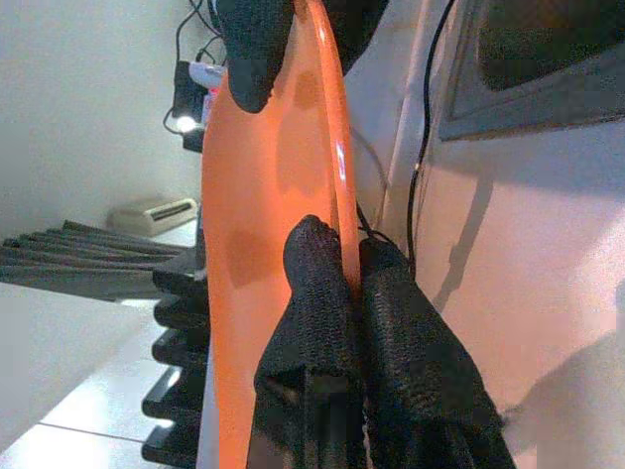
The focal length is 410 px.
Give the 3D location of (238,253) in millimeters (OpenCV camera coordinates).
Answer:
(-44, 12, 238)

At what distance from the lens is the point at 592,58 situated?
18.0 centimetres

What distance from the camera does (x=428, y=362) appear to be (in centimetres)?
6.1

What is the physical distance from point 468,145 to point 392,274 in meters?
0.309

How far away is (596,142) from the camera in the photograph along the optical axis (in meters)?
0.171

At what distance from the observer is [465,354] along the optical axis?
0.207ft

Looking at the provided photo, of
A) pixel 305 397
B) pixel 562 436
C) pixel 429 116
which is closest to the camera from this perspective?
pixel 305 397

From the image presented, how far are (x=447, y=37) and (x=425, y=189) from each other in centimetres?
17.7

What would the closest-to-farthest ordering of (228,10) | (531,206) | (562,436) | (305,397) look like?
(305,397), (228,10), (562,436), (531,206)

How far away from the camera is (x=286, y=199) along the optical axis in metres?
0.177

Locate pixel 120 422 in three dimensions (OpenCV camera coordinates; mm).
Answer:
(-419, 412, 874)

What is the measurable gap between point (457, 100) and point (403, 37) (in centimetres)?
13.2

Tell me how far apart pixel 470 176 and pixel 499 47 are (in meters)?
0.129

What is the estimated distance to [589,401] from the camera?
15.0 centimetres

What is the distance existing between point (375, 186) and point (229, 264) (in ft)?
0.996

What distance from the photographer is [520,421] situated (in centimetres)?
19.2

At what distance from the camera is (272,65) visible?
5.68 inches

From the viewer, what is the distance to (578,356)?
6.27 inches

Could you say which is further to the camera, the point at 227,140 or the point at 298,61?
the point at 227,140

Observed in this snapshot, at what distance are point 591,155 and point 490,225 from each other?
103 millimetres

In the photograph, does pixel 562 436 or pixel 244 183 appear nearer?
pixel 562 436

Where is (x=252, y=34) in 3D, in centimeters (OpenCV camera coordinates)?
(-2.0, -6.5, 13.0)

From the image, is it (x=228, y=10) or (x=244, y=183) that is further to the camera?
(x=244, y=183)
